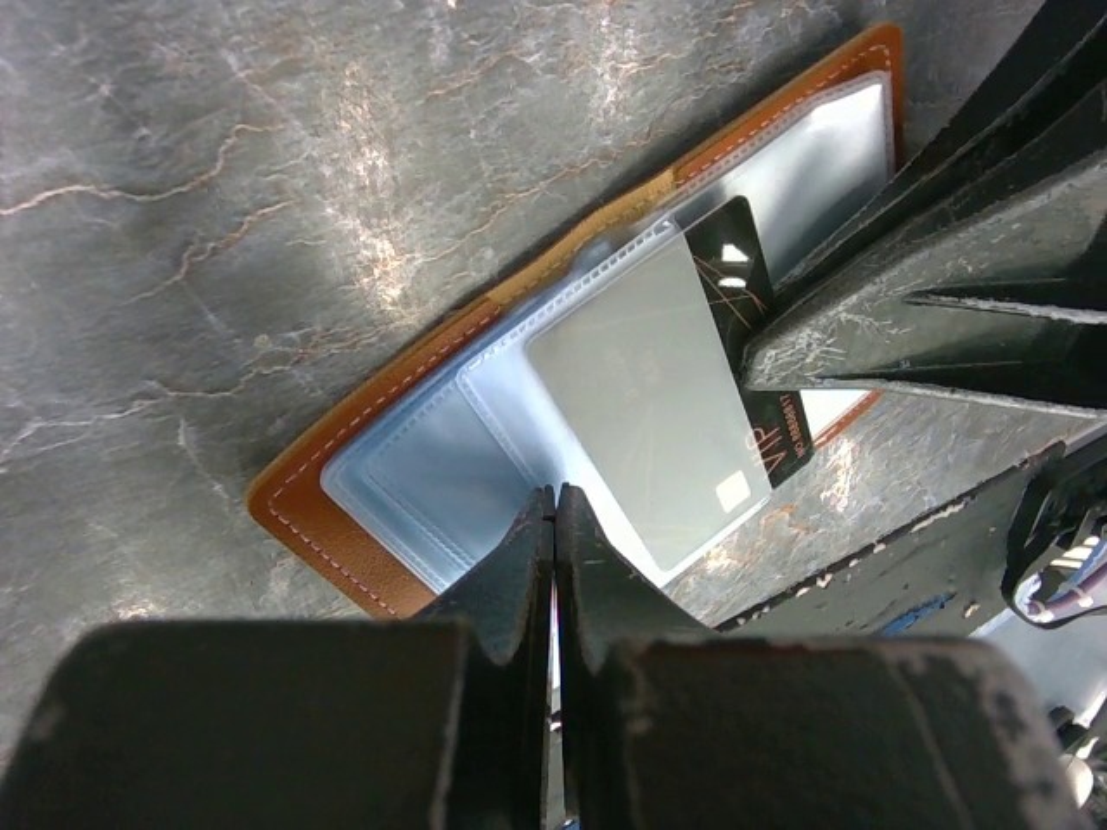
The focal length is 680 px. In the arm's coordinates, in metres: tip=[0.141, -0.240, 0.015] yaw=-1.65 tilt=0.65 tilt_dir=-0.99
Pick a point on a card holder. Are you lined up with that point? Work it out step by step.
Card holder: at (407, 493)
Spot straight below the gripper: (533, 485)
Error right in the picture: about -0.030 m
Error up in the picture: about 0.012 m
Picture right, in the arm's axes = (cos(yaw), sin(yaw)) = (cos(-1.65), sin(-1.65)) = (-0.079, -0.997)
Picture up, in the arm's axes = (-sin(yaw), cos(yaw)) = (0.997, -0.079)
Move = error right * picture right + error up * picture up = -0.030 * (-0.079, -0.997) + 0.012 * (0.997, -0.079) = (0.014, 0.029) m
New position = tip + move = (0.141, -0.240) + (0.014, 0.029) = (0.155, -0.211) m
Length of the move = sqrt(0.014^2 + 0.029^2) = 0.032 m
Lined up (within 0.02 m)? 0.032 >= 0.02, so no
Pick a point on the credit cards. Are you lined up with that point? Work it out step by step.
Credit cards: at (644, 402)
Spot straight below the gripper: (533, 485)
Error right in the picture: about 0.023 m
Error up in the picture: about 0.020 m
Picture right, in the arm's axes = (cos(yaw), sin(yaw)) = (cos(-1.65), sin(-1.65)) = (-0.079, -0.997)
Picture up, in the arm's axes = (-sin(yaw), cos(yaw)) = (0.997, -0.079)
Move = error right * picture right + error up * picture up = 0.023 * (-0.079, -0.997) + 0.020 * (0.997, -0.079) = (0.018, -0.025) m
New position = tip + move = (0.141, -0.240) + (0.018, -0.025) = (0.159, -0.265) m
Length of the move = sqrt(0.018^2 + (-0.025)^2) = 0.031 m
Lined up (within 0.02 m)? 0.031 >= 0.02, so no
